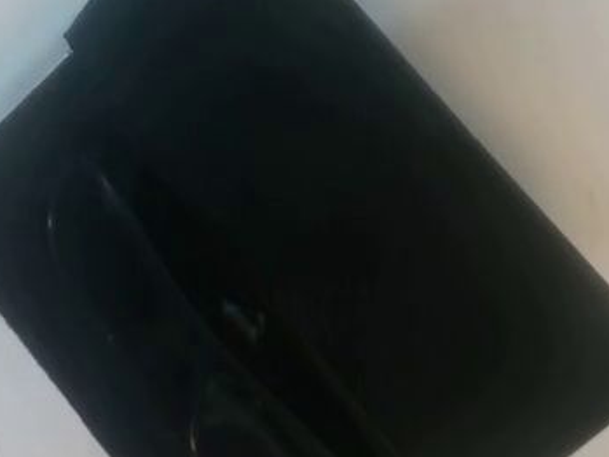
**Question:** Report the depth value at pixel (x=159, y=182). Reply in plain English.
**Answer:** Along the camera's viewing axis, pixel (x=159, y=182) is 28.5 cm out.

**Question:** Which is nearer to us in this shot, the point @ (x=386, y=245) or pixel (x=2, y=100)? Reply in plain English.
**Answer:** Depth-wise, of the point @ (x=386, y=245) and pixel (x=2, y=100), the nearer is the point @ (x=386, y=245).

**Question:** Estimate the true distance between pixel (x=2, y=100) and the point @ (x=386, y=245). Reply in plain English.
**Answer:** The vector from pixel (x=2, y=100) to the point @ (x=386, y=245) has a length of 15.6 cm.

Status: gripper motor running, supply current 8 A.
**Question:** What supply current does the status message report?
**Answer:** The reported supply current is 8 A.

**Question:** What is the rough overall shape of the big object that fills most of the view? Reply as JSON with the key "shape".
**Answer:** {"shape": "rectangular"}

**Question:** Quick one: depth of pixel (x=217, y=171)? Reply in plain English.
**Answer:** From the viewpoint of this photo, pixel (x=217, y=171) is 27.7 cm away.

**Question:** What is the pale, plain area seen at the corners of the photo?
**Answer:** A light-colored background surface

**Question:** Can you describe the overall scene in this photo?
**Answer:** A large, very dark object with straight edges fills most of the view, set at an angle against a pale background. Faint curved and straight lines show on its dark surface toward the lower left.

